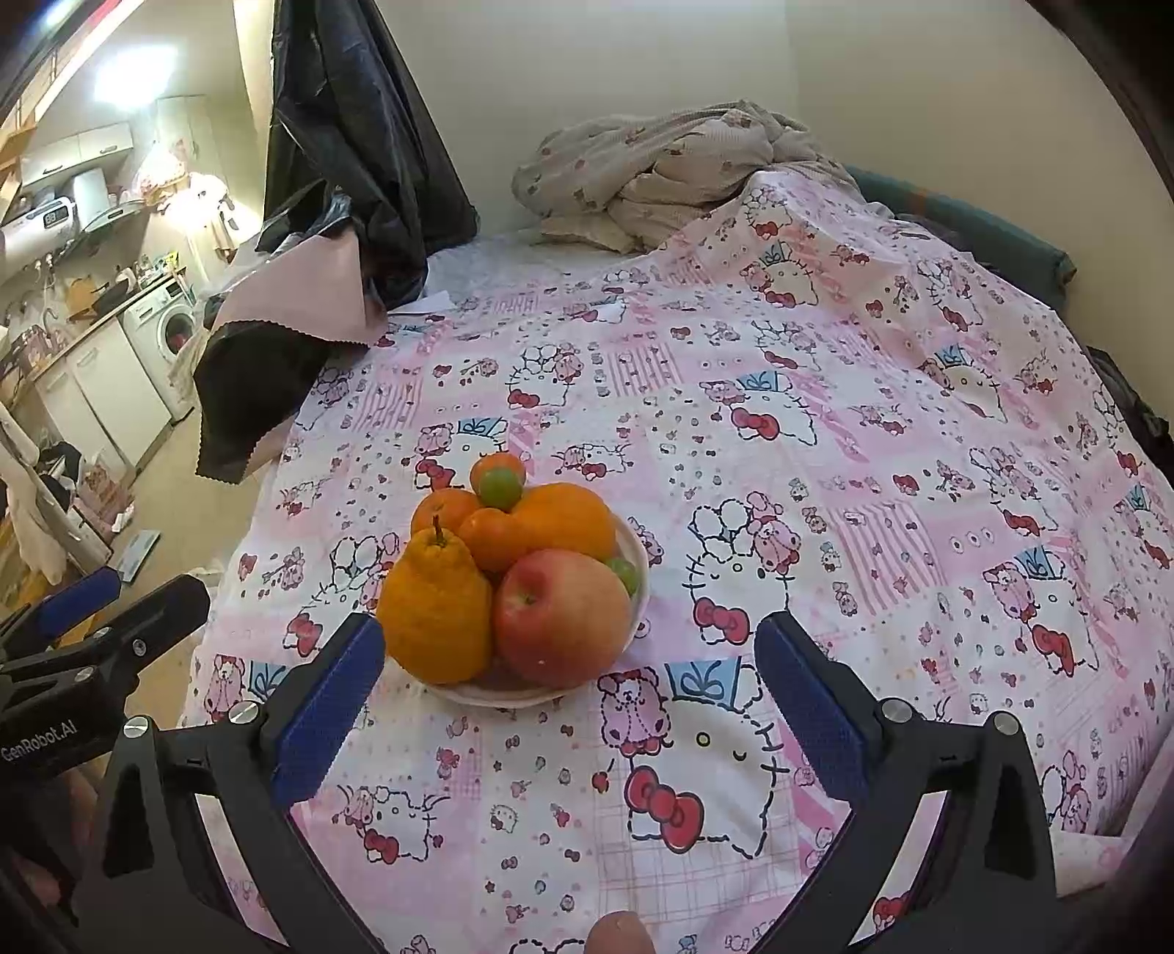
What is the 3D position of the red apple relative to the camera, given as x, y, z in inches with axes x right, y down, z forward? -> (-0.2, 2.6, 9.0)
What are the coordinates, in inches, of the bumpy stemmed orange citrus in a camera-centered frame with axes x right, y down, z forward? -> (-2.9, 2.7, 9.4)
